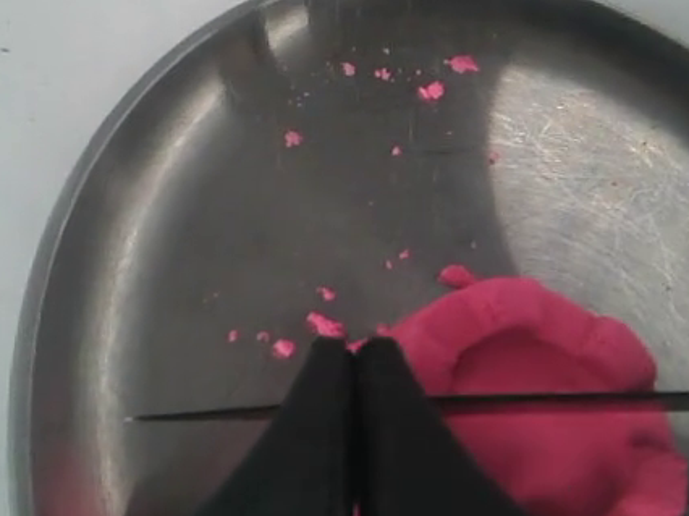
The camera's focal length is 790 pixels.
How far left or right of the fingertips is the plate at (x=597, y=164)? right 0.079 metres
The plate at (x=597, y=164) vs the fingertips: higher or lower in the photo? higher
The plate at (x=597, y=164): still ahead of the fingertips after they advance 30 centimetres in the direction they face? nope
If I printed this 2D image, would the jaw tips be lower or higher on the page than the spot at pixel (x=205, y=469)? higher
